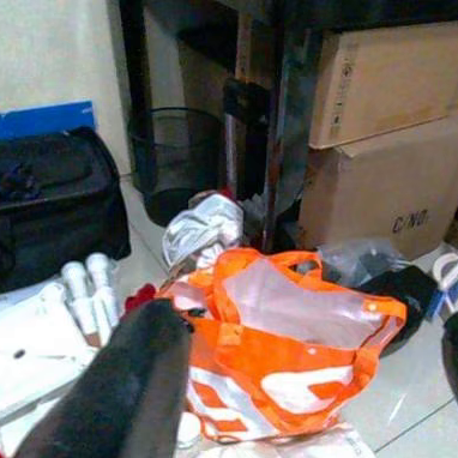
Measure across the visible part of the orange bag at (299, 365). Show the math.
True size ~ 29.9 cm
Endpoints: (274, 256), (314, 431)
Apparent size = sqrt((314 - 274)**2 + (431 - 256)**2) = 180 px
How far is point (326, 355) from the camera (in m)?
0.70
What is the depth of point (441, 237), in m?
1.30
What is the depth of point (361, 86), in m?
0.88
